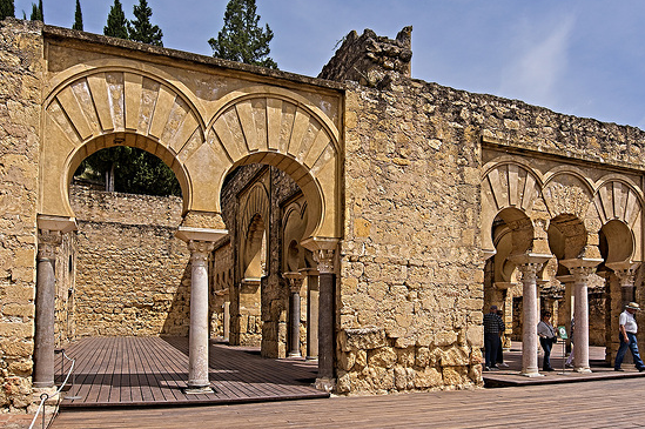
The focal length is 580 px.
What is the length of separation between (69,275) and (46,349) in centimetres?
1141

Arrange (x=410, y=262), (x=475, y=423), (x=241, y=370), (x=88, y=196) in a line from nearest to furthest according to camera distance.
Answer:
(x=475, y=423)
(x=410, y=262)
(x=241, y=370)
(x=88, y=196)

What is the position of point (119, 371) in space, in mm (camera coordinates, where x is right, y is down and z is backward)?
(-3228, 2501, -9080)

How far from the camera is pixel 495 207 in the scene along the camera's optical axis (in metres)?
9.51

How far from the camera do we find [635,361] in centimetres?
1067

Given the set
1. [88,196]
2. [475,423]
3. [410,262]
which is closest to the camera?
[475,423]

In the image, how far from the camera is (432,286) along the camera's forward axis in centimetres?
825

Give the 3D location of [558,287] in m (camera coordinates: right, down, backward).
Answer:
(8.44, 2.61, -21.31)

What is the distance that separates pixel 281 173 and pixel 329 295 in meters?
5.87

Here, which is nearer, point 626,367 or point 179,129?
point 179,129

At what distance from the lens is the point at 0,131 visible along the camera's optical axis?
606 centimetres

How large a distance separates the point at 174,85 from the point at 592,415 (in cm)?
617

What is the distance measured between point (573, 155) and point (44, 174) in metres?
8.44

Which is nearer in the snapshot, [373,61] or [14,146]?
[14,146]

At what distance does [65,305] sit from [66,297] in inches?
15.4

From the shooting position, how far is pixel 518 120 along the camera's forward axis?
9.88 m

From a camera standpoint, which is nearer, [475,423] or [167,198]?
[475,423]

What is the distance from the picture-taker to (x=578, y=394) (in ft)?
27.1

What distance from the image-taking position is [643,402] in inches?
301

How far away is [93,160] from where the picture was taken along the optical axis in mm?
31845

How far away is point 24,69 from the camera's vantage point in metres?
6.26

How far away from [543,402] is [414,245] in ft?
8.38

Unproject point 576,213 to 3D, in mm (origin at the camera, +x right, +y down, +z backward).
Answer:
(4390, -17, -10359)
